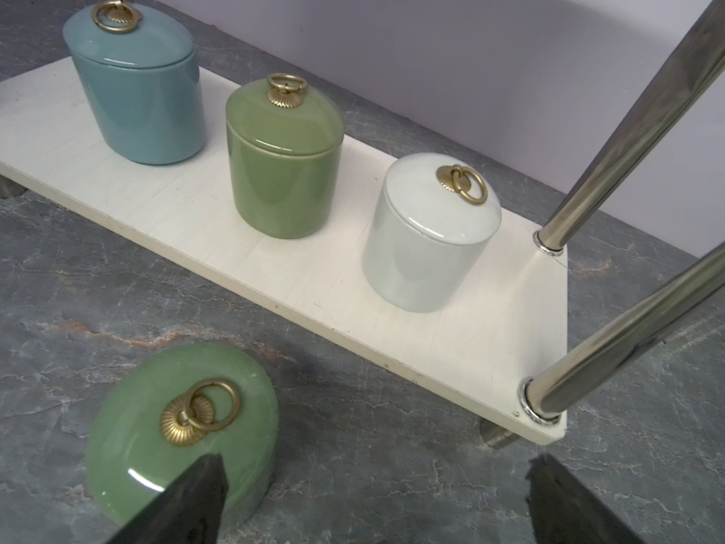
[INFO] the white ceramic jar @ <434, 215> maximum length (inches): 4
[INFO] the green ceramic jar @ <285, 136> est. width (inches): 3
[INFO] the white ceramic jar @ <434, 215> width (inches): 3
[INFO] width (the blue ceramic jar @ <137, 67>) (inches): 3
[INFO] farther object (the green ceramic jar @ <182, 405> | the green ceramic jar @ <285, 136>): green ceramic jar @ <285, 136>
